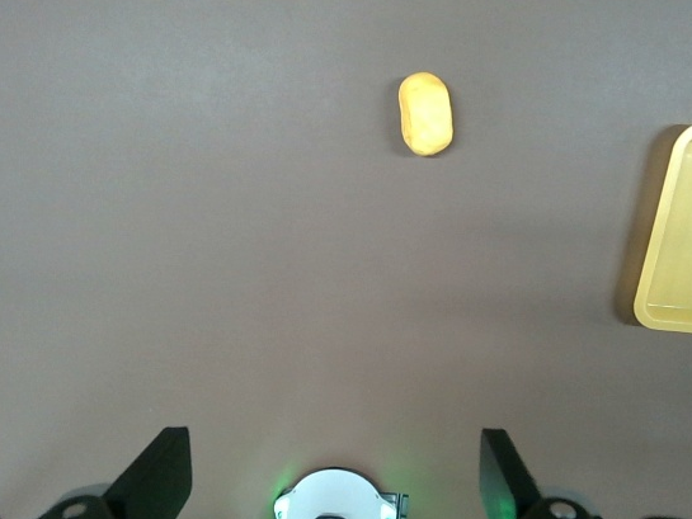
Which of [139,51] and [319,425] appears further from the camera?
[319,425]

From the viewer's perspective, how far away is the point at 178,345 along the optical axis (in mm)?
710

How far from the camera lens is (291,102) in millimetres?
619

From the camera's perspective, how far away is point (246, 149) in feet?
2.090

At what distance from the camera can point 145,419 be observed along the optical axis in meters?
0.744

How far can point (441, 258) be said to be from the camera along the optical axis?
646 millimetres

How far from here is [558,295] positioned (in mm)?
643

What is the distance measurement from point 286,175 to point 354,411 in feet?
1.141

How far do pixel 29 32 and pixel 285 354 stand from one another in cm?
51.9

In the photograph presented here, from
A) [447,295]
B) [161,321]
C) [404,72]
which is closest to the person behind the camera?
[404,72]

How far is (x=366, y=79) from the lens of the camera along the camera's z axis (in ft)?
1.984

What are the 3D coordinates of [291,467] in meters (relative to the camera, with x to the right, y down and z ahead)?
(-0.083, 0.317, 0.740)

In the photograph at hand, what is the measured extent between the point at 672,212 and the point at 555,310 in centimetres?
18.8

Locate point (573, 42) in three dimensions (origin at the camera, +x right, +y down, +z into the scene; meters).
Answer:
(0.268, -0.256, 0.573)

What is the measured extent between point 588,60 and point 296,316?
0.488 metres

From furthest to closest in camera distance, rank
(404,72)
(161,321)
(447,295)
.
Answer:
(161,321) > (447,295) > (404,72)

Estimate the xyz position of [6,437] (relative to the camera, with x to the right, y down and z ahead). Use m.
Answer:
(-0.527, 0.277, 0.773)

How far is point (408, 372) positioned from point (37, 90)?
60.9 cm

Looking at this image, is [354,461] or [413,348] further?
[354,461]

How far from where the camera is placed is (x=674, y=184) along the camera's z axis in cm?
57.9

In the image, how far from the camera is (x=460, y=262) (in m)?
0.645

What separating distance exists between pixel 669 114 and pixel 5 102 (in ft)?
2.725
